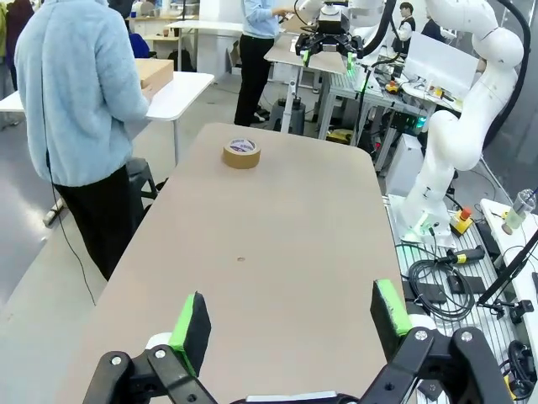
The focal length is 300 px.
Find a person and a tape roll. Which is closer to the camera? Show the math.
Person: at (79, 92), depth ≈ 63.6 cm
Tape roll: at (240, 153), depth ≈ 83.6 cm
Compare the depths: 63.6 < 83.6
Closer to the camera: person
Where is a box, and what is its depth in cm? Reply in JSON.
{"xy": [155, 72], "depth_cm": 120.1}
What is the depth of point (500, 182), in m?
3.151
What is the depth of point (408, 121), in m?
2.485
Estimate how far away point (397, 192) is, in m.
2.425
